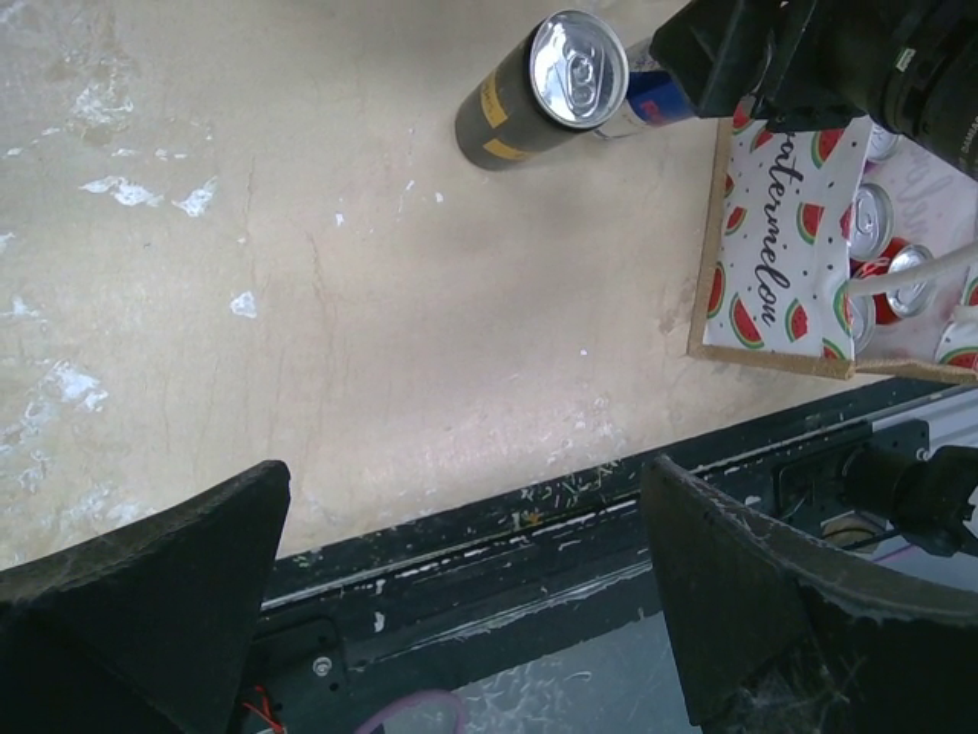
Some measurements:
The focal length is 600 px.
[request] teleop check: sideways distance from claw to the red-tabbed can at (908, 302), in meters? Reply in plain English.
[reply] The TCP must translate sideways to align with the red-tabbed can at (908, 302), by 0.312 meters to the right.
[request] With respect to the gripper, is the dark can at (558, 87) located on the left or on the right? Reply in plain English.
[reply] To bring the tool in line with the dark can at (558, 87), nudge it right.
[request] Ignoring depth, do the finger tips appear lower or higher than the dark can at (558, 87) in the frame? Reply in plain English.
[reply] In the frame, the finger tips appear lower than the dark can at (558, 87).
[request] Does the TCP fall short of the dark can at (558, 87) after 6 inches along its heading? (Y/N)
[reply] Y
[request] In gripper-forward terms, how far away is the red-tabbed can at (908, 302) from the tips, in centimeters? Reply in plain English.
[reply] In the pointing direction, the distance still to close between the jaws and the red-tabbed can at (908, 302) is 24.5 centimeters.
